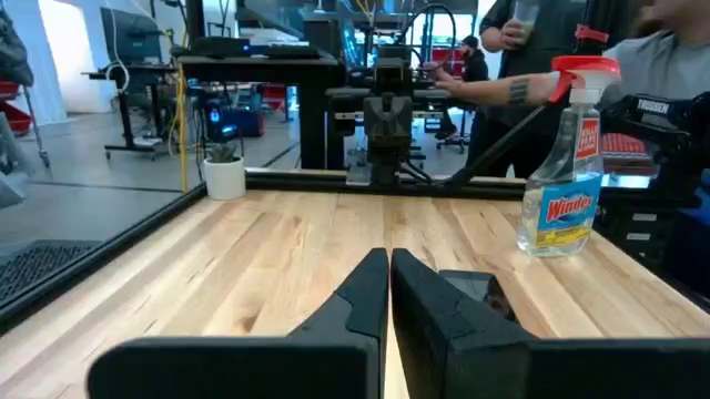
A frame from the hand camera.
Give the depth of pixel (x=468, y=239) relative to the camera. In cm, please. Close to 56.4 cm.
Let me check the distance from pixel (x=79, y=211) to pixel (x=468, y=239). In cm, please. Straight line: 289.1 cm.
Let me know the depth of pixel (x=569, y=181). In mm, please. Somewhere near 476 mm.
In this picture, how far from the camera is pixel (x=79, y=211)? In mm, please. Depth: 2509 mm.
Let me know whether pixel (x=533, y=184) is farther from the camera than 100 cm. No
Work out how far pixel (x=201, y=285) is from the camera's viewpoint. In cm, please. Approximately 42.2 cm.
